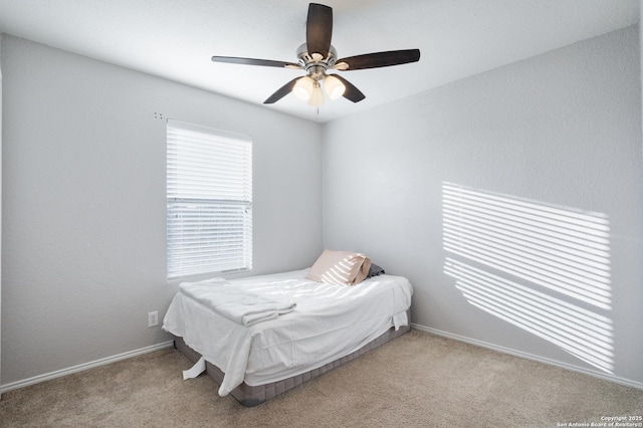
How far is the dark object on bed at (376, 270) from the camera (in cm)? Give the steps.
Endpoints: (368, 273), (385, 273)
Physical span ≈ 18.1 cm
Apparent span = 385 - 368 = 17 px
Focal length ≈ 320 px
Depth = focal length × physical span / apparent span = 320 × 18.1 / 17 = 340.7 cm
